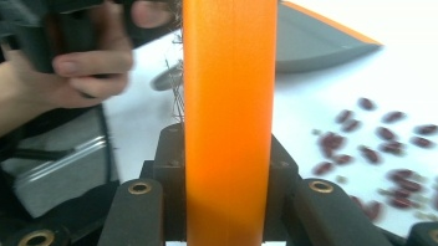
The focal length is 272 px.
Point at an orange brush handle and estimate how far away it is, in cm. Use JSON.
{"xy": [229, 143], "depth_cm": 6.2}
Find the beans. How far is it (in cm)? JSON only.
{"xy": [373, 154], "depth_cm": 22.9}
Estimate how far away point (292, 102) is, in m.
0.291
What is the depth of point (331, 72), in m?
0.302
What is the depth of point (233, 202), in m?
0.067
